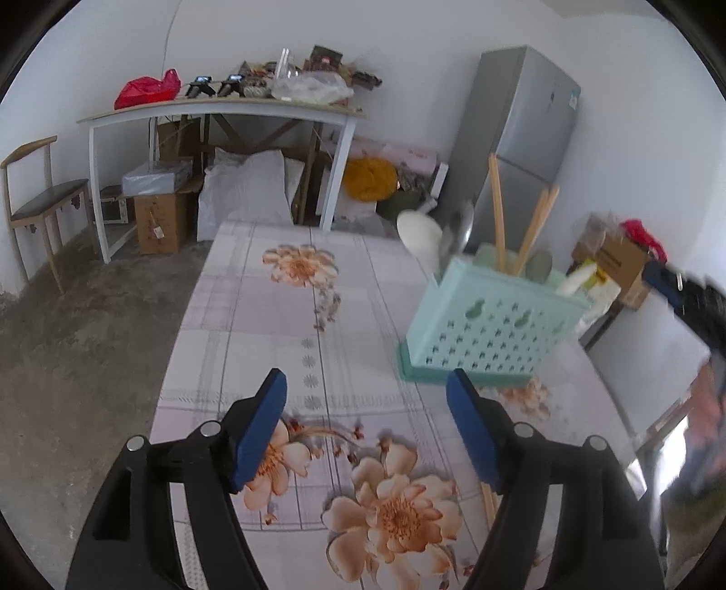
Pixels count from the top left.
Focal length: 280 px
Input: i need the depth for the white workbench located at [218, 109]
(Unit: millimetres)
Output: about 645 millimetres
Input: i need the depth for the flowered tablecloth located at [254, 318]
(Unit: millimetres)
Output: about 298 millimetres
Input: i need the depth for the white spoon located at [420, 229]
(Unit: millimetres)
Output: about 245 millimetres
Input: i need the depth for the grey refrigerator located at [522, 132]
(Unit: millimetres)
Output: about 1314 millimetres
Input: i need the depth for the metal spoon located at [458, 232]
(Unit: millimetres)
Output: about 210 millimetres
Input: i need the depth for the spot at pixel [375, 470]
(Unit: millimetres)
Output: about 199 millimetres
